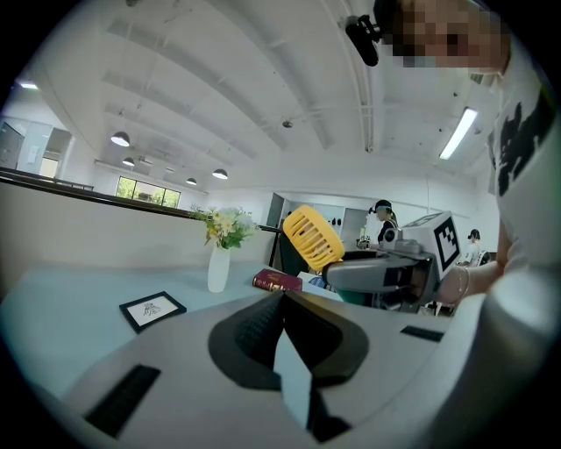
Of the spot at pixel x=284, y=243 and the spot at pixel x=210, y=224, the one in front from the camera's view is the spot at pixel x=210, y=224.
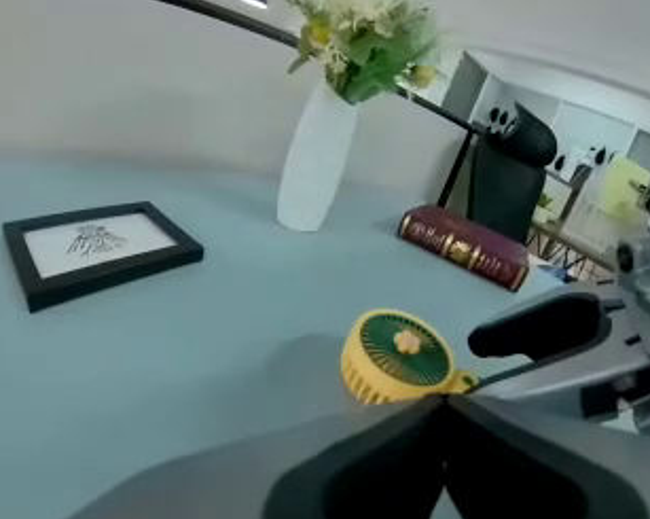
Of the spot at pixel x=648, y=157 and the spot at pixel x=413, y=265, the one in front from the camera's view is the spot at pixel x=413, y=265.
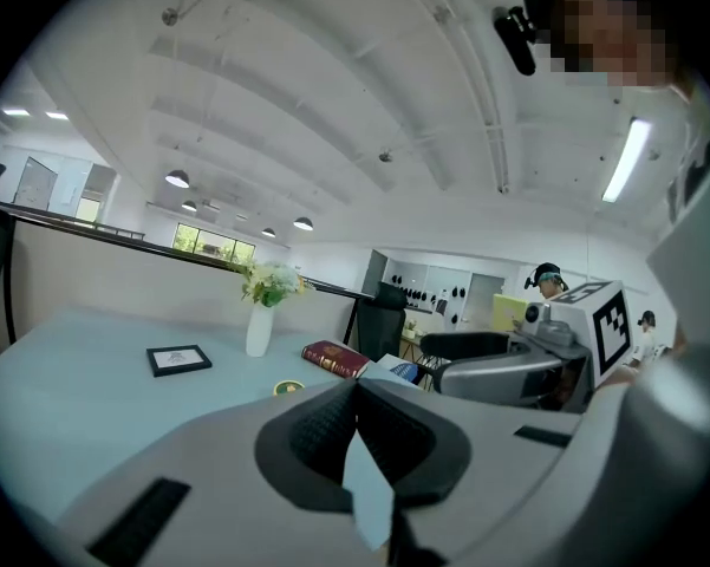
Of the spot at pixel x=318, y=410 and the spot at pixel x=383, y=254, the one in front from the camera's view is the spot at pixel x=318, y=410.
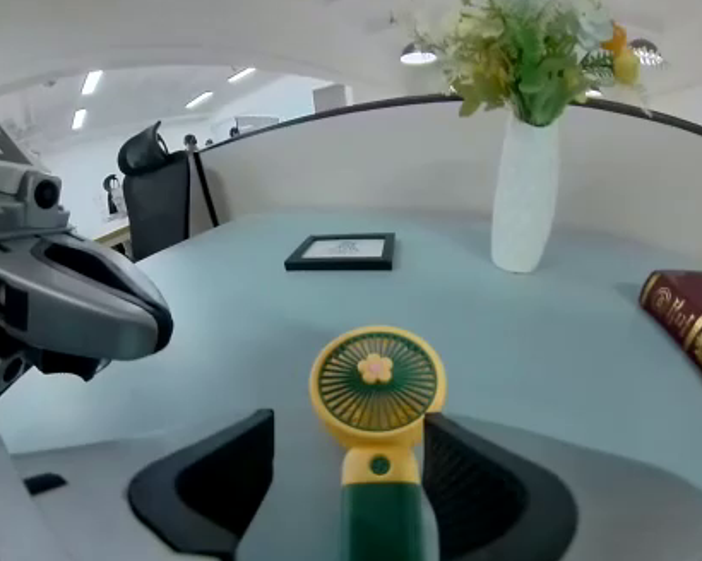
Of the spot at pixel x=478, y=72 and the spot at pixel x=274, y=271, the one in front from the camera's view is the spot at pixel x=478, y=72.
